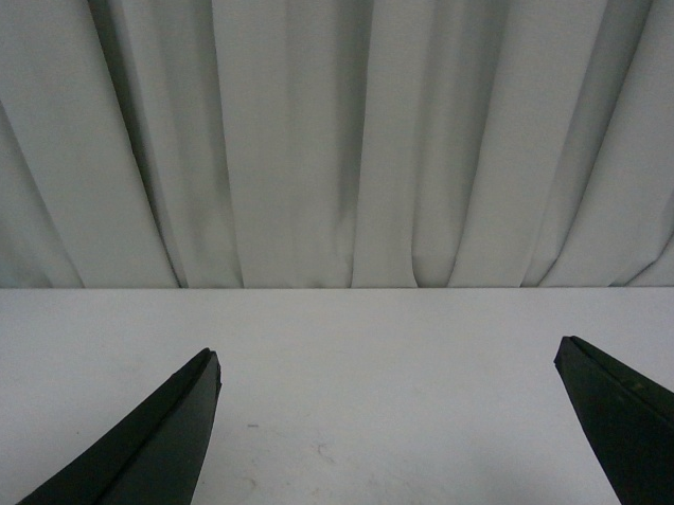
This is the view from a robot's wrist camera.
The spot at pixel (478, 87) and the spot at pixel (350, 211) differ in depth, and the closer of them is the spot at pixel (478, 87).
Looking through the camera, the spot at pixel (200, 120) is about seventeen inches away.
Looking at the spot at pixel (214, 219) and the spot at pixel (81, 19), the one further back is the spot at pixel (214, 219).
The range from the camera to the spot at pixel (64, 317) is twenty inches.
In camera coordinates, the spot at pixel (460, 328) has a depth of twenty inches.
The spot at pixel (478, 87) and the spot at pixel (214, 219) sit about thirteen inches from each other.
